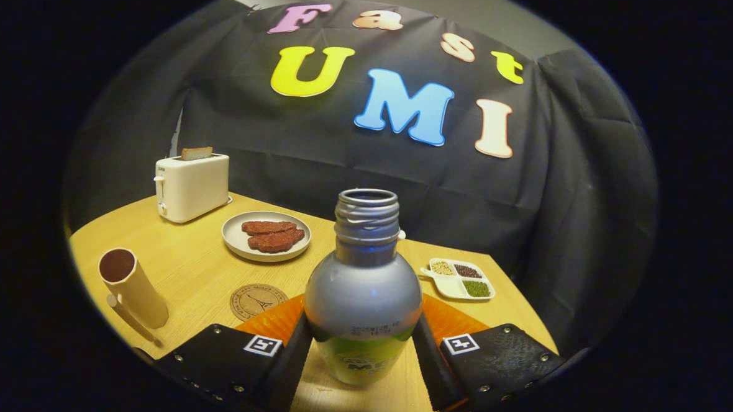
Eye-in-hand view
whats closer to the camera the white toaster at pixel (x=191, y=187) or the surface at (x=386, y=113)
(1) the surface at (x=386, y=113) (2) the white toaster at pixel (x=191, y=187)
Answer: (2) the white toaster at pixel (x=191, y=187)
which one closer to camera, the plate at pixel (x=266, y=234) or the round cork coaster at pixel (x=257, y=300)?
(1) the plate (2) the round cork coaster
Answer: (2) the round cork coaster
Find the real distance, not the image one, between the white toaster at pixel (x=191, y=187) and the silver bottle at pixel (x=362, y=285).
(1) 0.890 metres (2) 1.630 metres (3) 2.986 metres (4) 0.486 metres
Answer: (4) 0.486 metres
